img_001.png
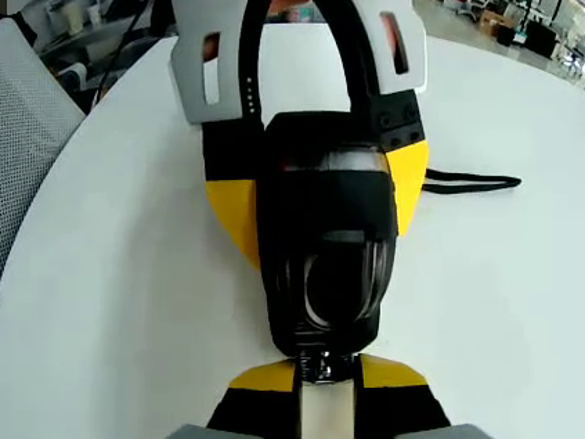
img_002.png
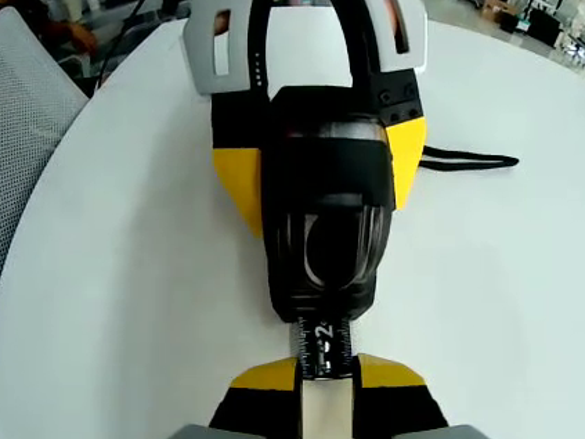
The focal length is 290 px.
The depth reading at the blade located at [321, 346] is 11 centimeters.
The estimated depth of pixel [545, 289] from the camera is 13 centimeters.
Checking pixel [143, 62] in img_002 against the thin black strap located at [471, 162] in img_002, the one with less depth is the thin black strap located at [471, 162] in img_002.
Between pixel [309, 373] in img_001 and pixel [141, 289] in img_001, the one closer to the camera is pixel [309, 373] in img_001.
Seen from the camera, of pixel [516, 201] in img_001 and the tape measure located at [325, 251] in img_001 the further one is pixel [516, 201] in img_001.
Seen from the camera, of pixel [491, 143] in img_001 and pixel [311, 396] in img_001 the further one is pixel [491, 143] in img_001.
